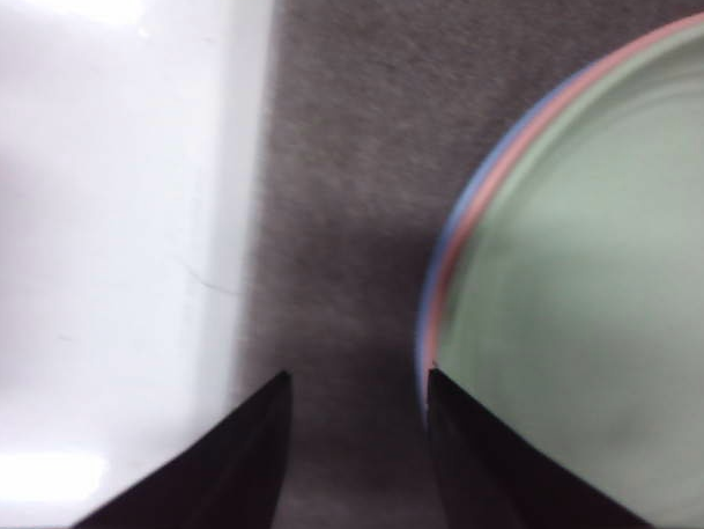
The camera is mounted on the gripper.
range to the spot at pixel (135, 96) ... 159 millimetres
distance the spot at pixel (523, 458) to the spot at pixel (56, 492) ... 175 millimetres
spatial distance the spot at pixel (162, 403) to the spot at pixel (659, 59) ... 206 millimetres
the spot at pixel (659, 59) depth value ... 174 millimetres
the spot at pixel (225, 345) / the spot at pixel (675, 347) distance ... 168 millimetres
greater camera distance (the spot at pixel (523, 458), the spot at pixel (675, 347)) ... the spot at pixel (675, 347)
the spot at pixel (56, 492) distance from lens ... 186 millimetres
